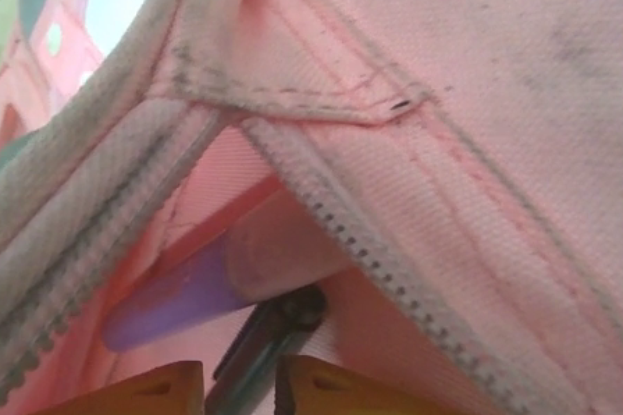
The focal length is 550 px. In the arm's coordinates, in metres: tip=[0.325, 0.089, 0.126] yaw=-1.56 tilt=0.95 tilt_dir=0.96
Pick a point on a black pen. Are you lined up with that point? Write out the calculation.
Black pen: pixel (264, 353)
Going straight down, the gripper lands at: (506, 313)
Gap right in the image ≈ -0.014 m
Gap up in the image ≈ 0.001 m
Image right, in the arm's axes = (cos(yaw), sin(yaw)) = (cos(-1.56), sin(-1.56)) = (0.011, -1.000)
Image up, in the arm's axes = (-sin(yaw), cos(yaw)) = (1.000, 0.011)
Move = gap right × image right + gap up × image up = -0.014 × (0.011, -1.000) + 0.001 × (1.000, 0.011) = (0.001, 0.014) m
New position = tip + move = (0.325, 0.089) + (0.001, 0.014) = (0.326, 0.103) m
Length of the move = √(0.001² + 0.014²) = 0.014 m
Lined up (within 0.02 m)? 0.014 < 0.02, so yes
